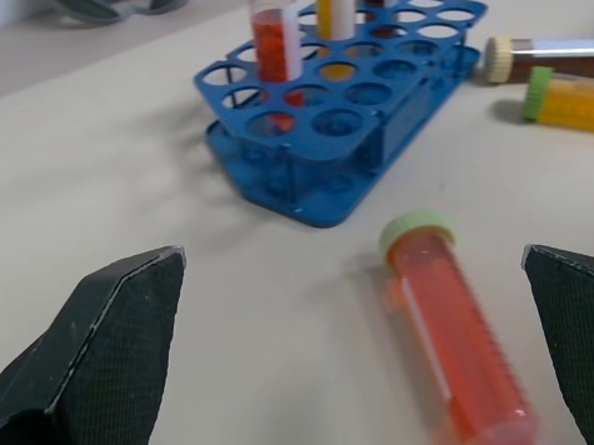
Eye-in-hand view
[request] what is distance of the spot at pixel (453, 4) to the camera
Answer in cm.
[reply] 36.9
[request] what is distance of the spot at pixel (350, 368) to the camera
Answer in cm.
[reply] 20.0
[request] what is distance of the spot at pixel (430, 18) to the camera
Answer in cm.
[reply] 36.0
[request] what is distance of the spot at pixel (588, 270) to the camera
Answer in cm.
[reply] 7.9
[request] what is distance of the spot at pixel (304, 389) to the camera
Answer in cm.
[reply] 19.6
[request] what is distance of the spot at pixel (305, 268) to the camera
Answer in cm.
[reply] 24.6
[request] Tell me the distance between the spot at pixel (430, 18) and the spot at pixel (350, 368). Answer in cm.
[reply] 27.2
